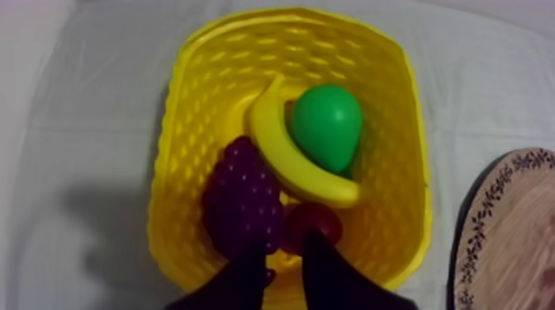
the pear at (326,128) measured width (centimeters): 6.8
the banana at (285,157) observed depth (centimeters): 29.2
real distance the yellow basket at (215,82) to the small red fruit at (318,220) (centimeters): 16.2
